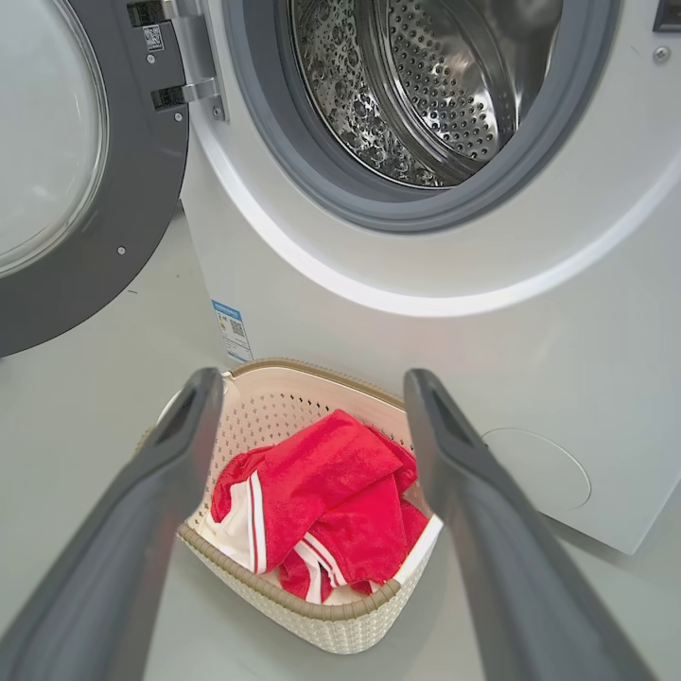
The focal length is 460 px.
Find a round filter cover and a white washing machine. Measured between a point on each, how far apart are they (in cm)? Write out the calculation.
Round filter cover: pixel (540, 469), depth ≈ 45.0 cm
White washing machine: pixel (636, 313), depth ≈ 31.6 cm
Offset in the image plane ≈ 13.6 cm
Depth offset = 45.0 − 31.6 = 13.4 cm
Total distance = √(offset in the image plane² + depth offset²) = √(13.6² + 13.4²) = 19.1 cm
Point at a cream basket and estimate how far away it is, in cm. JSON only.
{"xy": [343, 619], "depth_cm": 34.3}
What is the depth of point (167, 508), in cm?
8.5
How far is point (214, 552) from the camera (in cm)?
40.5
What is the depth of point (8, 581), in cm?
53.6
